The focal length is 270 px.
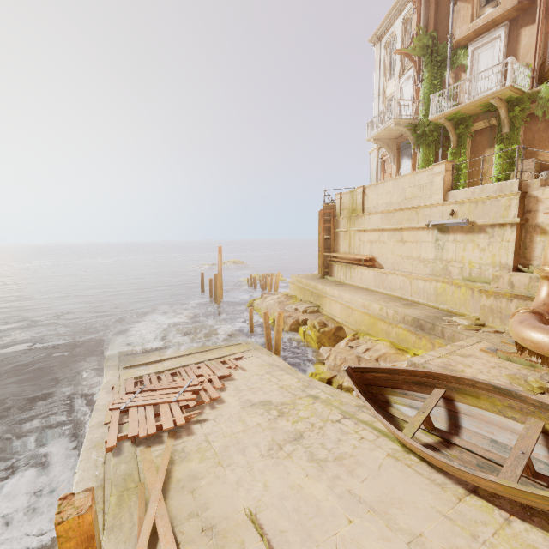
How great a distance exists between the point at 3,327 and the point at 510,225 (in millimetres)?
32773

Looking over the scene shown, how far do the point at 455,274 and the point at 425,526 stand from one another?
8827mm

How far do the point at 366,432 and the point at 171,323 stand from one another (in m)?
17.2

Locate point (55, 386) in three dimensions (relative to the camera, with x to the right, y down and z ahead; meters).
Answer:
(-10.33, 5.28, 12.94)

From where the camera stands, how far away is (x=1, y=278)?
52.4 m

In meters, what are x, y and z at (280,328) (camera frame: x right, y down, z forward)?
(0.31, 2.60, 13.33)

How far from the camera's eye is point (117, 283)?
142ft

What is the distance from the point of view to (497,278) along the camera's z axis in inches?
330

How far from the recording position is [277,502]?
4363mm

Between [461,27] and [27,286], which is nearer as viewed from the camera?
[461,27]

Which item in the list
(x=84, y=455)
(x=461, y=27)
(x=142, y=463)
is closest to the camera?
(x=142, y=463)

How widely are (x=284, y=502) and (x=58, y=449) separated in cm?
845

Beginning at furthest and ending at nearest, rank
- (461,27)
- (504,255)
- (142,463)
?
(461,27) → (504,255) → (142,463)

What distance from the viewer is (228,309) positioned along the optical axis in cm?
2633

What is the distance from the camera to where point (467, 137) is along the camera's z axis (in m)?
14.7

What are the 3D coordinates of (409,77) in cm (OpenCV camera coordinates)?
(877, -1277, 1781)

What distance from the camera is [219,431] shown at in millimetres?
6730

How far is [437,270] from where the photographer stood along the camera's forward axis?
11.1 meters

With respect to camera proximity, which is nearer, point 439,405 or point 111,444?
point 439,405

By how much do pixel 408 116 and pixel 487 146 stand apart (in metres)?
5.94

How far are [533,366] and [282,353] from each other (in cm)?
1130

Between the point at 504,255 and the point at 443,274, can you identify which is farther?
the point at 443,274

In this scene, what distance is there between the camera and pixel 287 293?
2142 cm
